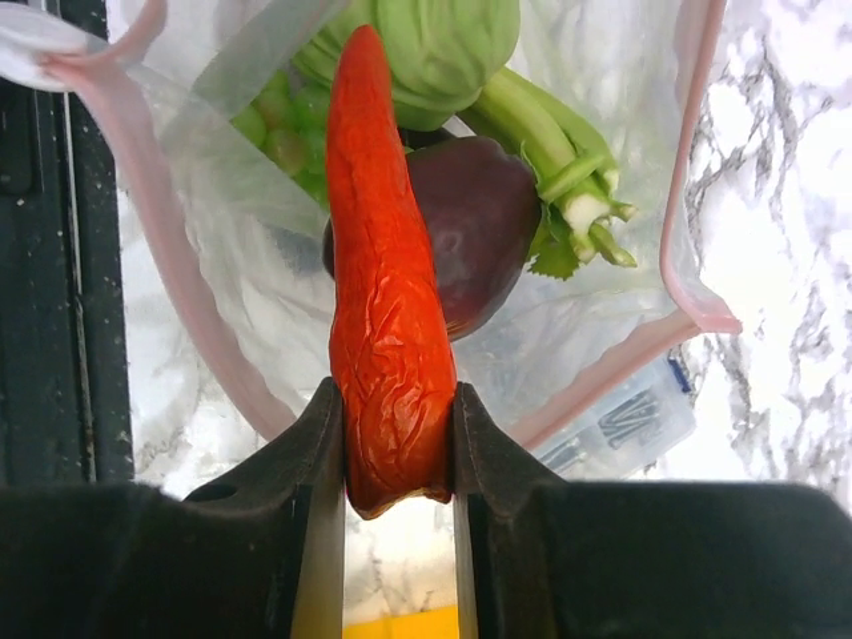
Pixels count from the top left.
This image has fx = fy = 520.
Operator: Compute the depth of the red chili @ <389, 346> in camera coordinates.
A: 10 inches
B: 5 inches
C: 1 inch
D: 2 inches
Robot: B: 5 inches
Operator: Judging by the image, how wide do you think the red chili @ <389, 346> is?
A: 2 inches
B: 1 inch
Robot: B: 1 inch
